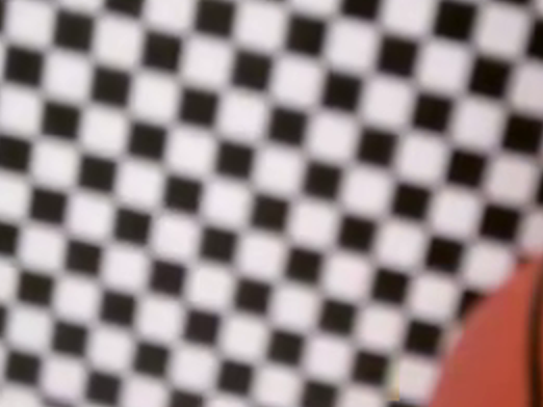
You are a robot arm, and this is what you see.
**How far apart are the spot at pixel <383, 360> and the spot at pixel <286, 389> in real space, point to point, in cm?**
Around 1.6 cm, point to point.

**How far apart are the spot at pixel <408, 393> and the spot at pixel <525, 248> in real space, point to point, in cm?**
Around 2.9 cm, point to point.

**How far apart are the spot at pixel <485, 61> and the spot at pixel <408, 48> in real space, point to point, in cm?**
Around 1.1 cm, point to point.

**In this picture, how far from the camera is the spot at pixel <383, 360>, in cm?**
11.2 cm or so.

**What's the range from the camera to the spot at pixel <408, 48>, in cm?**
Depth: 9.5 cm.

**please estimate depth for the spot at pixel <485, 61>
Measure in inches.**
3.7 in, roughly.

